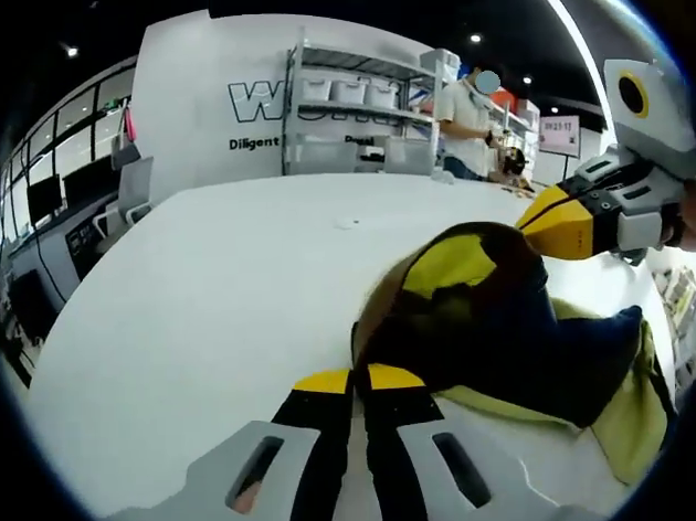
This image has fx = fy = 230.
the spot at x=309, y=288 / the lettered white wall at x=204, y=118 distance - 2.518 m
the spot at x=309, y=288 camera depth - 0.216 m
lens-to-lettered white wall at x=204, y=118 distance - 1.712 m
the standing person at x=470, y=118 depth from viewpoint - 1.118 m
more remote of the white table at x=215, y=295 and the spot at x=385, y=72 - The spot at x=385, y=72
the spot at x=411, y=136 depth from viewpoint - 2.684 m
